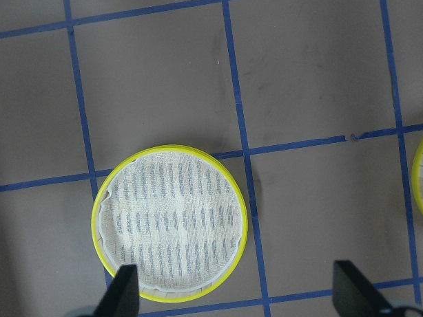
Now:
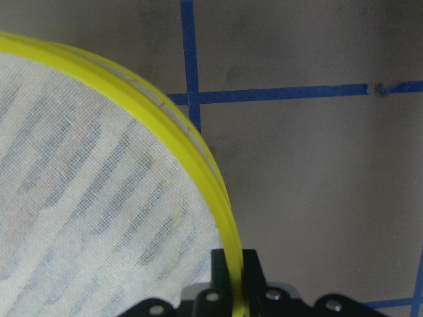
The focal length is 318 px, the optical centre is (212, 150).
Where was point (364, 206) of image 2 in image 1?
[359, 210]
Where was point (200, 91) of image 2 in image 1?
[249, 147]
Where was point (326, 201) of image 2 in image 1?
[334, 208]
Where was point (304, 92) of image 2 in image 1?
[308, 143]
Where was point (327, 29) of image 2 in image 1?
[315, 108]
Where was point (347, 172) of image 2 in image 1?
[343, 189]
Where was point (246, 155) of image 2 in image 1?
[279, 182]
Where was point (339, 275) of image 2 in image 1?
[353, 261]
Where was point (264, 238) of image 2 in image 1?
[297, 236]
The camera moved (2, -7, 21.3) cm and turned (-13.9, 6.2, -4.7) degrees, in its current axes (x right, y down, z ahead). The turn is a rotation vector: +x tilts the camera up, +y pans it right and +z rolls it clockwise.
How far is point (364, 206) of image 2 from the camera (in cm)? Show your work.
Same point in image 1: (359, 210)
Lens distortion: small
Without the rotation = (359, 210) rotated by (13.9, -6.2, 4.7) degrees = (315, 141)
Shift in y = 141 − 206 = -65 px
Pixels from centre = 141 − 150 = -9 px
Depth = (focal length × move down − pixels from centre × move ahead) / shift = (318 × (-7) − (-9) × 21.3) / (-65) = (-2226 − (-191.7)) / (-65) = -2034.3 / (-65) = 31.3 cm
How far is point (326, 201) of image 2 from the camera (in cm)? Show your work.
Same point in image 1: (334, 208)
Lens distortion: small
Without the rotation = (334, 208) rotated by (13.9, -6.2, 4.7) degrees = (292, 137)
Shift in y = 137 − 201 = -64 px
Pixels from centre = 137 − 150 = -13 px
Depth = (focal length × move down − pixels from centre × move ahead) / shift = (318 × (-7) − (-13) × 21.3) / (-64) = (-2226 − (-276.9)) / (-64) = -1949.1 / (-64) = 30.5 cm
